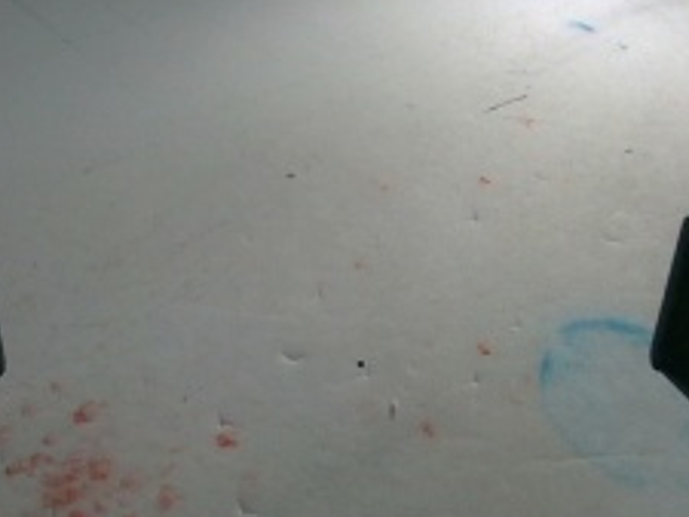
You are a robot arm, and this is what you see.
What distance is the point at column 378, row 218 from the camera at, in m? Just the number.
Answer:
0.205
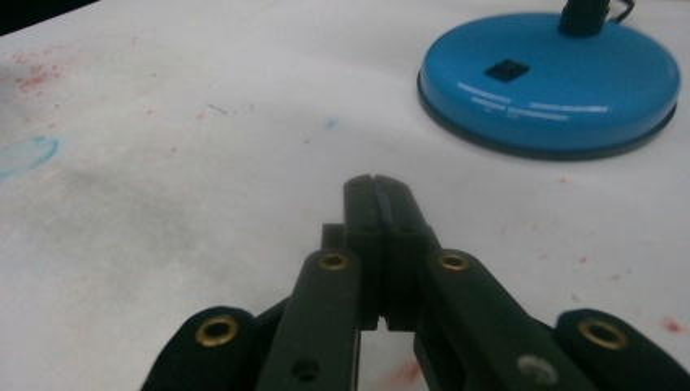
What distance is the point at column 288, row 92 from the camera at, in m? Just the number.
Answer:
0.256
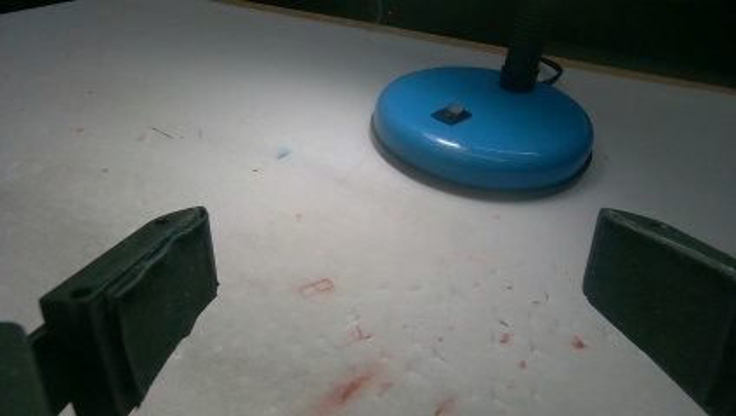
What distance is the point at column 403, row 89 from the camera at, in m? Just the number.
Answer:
0.253
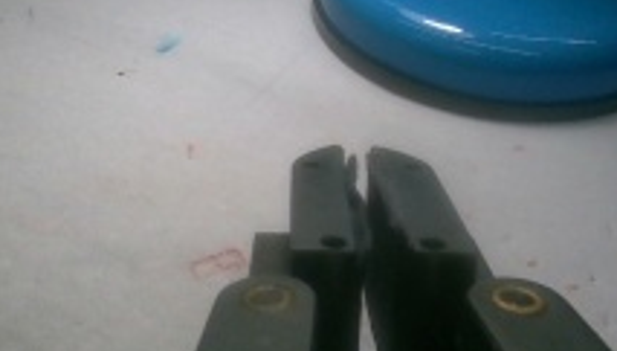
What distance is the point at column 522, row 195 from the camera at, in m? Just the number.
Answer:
0.181
